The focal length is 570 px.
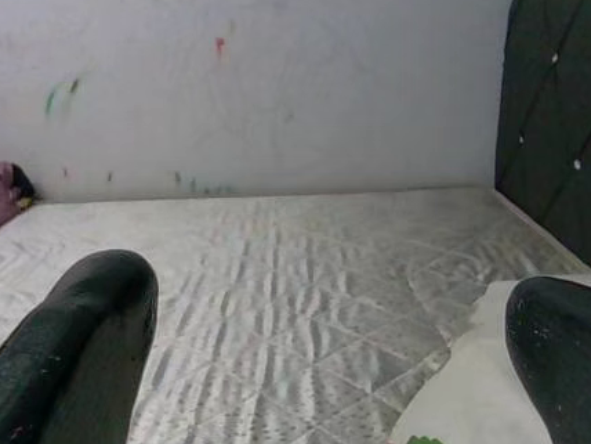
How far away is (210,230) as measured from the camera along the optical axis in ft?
4.25

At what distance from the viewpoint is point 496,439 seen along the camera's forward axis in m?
0.41

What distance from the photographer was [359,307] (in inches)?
36.31

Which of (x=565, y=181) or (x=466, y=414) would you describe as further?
(x=565, y=181)

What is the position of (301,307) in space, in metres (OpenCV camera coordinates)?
(0.009, 0.143, 0.929)

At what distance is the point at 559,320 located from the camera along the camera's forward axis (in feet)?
0.28

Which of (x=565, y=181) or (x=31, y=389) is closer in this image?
(x=31, y=389)

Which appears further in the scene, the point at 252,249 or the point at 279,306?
the point at 252,249

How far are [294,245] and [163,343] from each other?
0.43 meters

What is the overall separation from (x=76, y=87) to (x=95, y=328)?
1547 mm

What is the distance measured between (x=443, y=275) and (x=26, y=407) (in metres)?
1.01

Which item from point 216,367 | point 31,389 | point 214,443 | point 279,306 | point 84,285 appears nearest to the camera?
point 31,389

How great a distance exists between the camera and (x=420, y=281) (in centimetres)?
100.3

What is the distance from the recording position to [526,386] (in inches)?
3.81

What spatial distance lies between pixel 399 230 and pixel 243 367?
0.59 meters

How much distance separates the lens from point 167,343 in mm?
834

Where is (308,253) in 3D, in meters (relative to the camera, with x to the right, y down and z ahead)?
(0.026, 0.066, 1.140)

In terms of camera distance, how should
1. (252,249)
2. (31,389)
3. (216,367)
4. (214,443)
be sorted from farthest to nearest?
(252,249)
(216,367)
(214,443)
(31,389)

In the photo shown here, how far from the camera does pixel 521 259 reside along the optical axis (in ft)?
3.52

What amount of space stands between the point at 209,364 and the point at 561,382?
0.73 meters

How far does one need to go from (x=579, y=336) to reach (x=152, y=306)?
0.07 metres

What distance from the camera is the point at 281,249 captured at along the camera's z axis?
1.17m

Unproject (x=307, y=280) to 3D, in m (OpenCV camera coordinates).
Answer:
(0.021, 0.107, 1.026)
